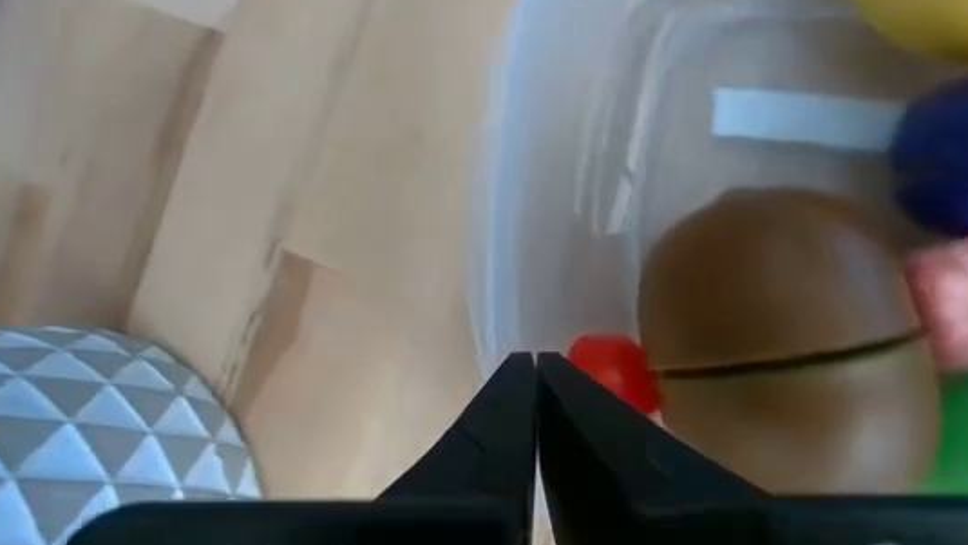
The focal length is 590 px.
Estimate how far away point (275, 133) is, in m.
0.174
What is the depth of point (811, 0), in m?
0.144
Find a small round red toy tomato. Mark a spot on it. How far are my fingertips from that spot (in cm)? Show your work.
Where the fingertips would meet: pixel (540, 377), depth ≈ 10.9 cm
Small round red toy tomato: pixel (607, 355), depth ≈ 14.4 cm
Forward = object depth − fingertip depth = 14.4 − 10.9 = 3.5 cm
Right of the fingertips ≈ 2.0 cm
Down from the fingertips ≈ 0.1 cm
Distance = √(forward² + right² + down²) = √(3.5² + 2.0² + 0.1²) = 4.0 cm
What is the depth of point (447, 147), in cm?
16.4
